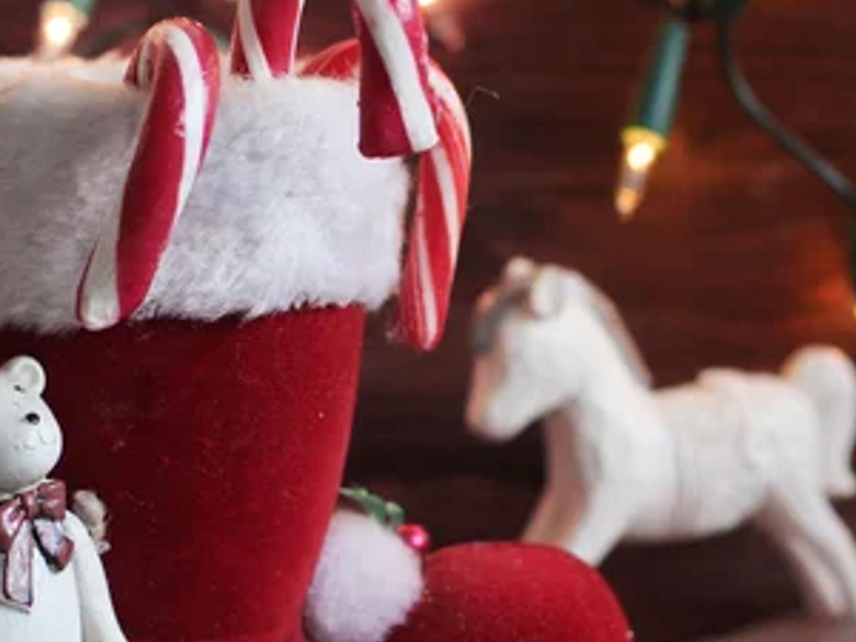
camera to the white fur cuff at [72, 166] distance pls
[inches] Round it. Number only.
22
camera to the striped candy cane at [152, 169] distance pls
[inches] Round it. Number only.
21
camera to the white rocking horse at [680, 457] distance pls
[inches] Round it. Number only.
29
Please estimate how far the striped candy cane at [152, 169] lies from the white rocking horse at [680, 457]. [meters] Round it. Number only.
0.24
